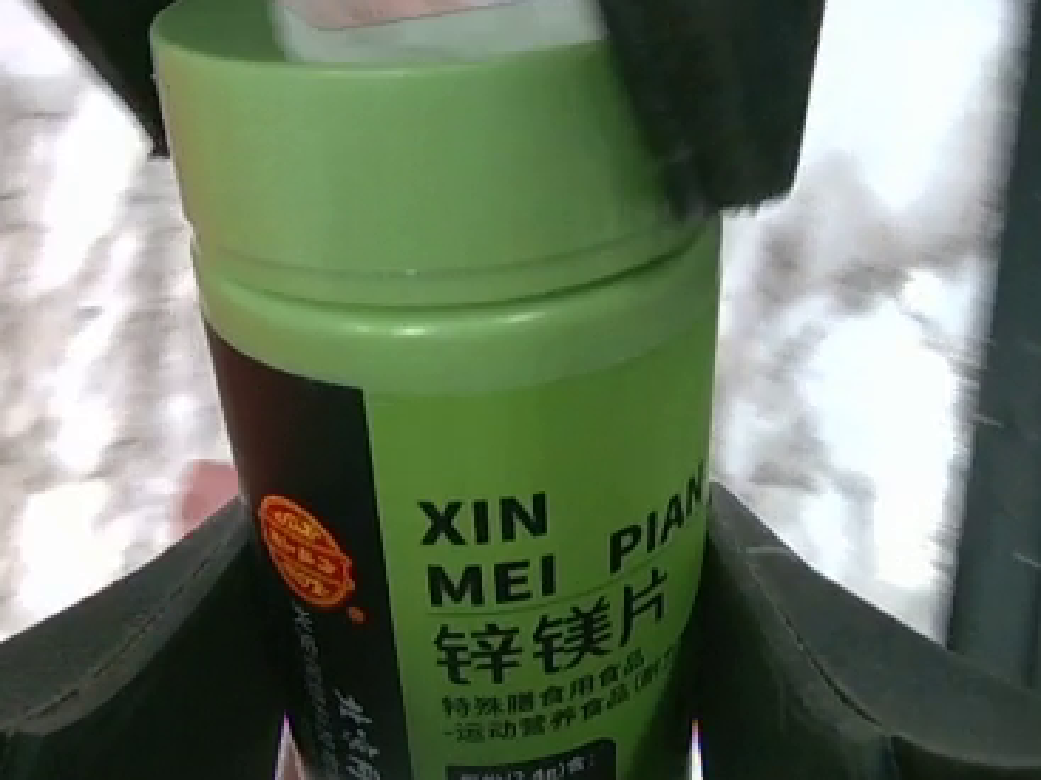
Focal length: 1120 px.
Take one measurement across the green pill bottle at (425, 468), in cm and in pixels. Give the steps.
True span ≈ 4.3 cm
Endpoints: (250, 504), (707, 413)
Span in the image = √((707 - 250)² + (504 - 413)²) = 466 px
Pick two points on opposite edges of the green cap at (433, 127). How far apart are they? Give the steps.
True span ≈ 3.5 cm
Endpoints: (179, 178), (619, 90)
Span in the image = √((619 - 179)² + (178 - 90)²) = 449 px
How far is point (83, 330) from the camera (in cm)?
35.5
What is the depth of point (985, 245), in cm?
34.7
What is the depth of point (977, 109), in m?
0.359
